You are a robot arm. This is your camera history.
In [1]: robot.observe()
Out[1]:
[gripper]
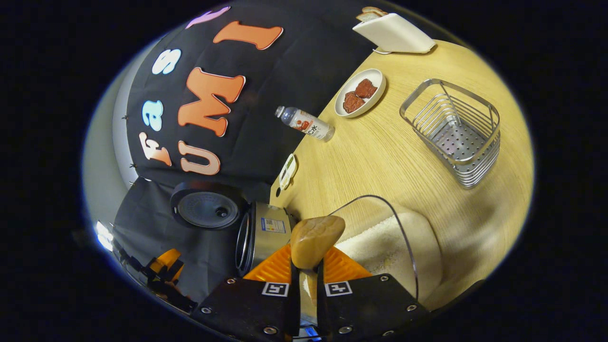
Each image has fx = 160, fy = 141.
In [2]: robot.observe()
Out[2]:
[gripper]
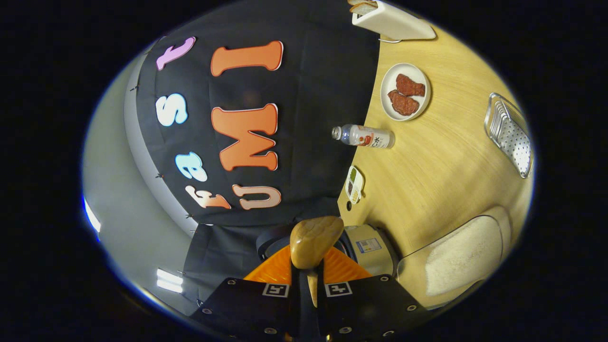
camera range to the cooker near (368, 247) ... 30.5 cm
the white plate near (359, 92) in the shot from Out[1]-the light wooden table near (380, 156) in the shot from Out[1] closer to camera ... the light wooden table
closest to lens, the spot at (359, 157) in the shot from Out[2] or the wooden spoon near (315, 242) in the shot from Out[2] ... the wooden spoon near (315, 242) in the shot from Out[2]
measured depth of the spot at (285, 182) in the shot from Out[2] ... 87.5 cm
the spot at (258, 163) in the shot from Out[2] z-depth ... 74.4 cm
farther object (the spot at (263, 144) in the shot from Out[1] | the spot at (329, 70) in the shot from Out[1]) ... the spot at (263, 144) in the shot from Out[1]
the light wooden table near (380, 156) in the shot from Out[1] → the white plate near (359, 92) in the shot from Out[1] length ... 24.5 cm
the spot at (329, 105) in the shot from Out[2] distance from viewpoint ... 55.8 cm
